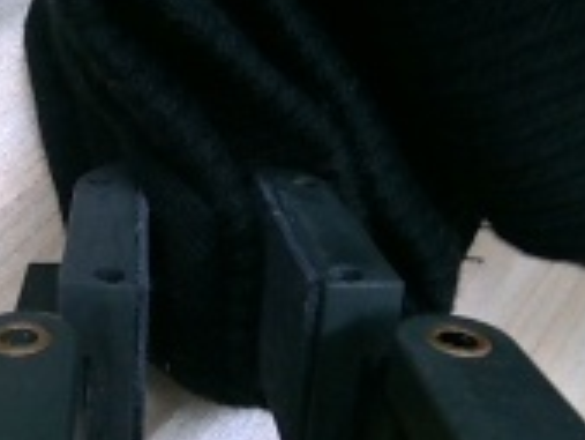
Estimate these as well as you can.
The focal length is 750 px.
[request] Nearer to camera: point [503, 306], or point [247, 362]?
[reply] point [247, 362]
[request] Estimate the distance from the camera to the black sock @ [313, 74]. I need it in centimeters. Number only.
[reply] 8.8
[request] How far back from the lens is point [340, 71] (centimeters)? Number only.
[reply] 8.9
